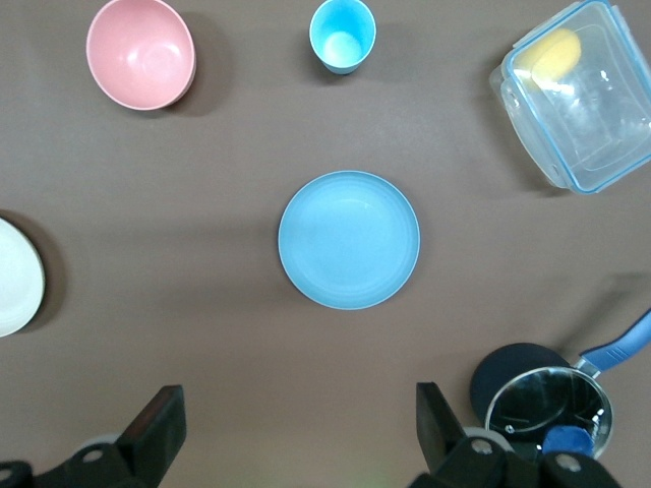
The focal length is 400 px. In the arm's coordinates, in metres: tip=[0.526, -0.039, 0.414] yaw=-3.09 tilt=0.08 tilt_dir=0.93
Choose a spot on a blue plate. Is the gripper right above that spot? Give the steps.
Blue plate: at (349, 234)
Spot straight below the gripper: (333, 235)
Error right in the picture ≈ 0.023 m
Error up in the picture ≈ 0.002 m
Picture right, in the arm's axes = (cos(yaw), sin(yaw)) = (cos(-3.09), sin(-3.09)) = (-0.999, -0.052)
Picture up, in the arm's axes = (-sin(yaw), cos(yaw)) = (0.052, -0.999)
Move = error right × picture right + error up × picture up = 0.023 × (-0.999, -0.052) + 0.002 × (0.052, -0.999) = (-0.023, -0.003) m
Target = tip + move = (0.526, -0.039) + (-0.023, -0.003) = (0.503, -0.042) m
Distance to move = √((-0.023)² + (-0.003)²) = 0.023 m
Lined up (within 0.02 m)? 0.023 ≥ 0.02, so no
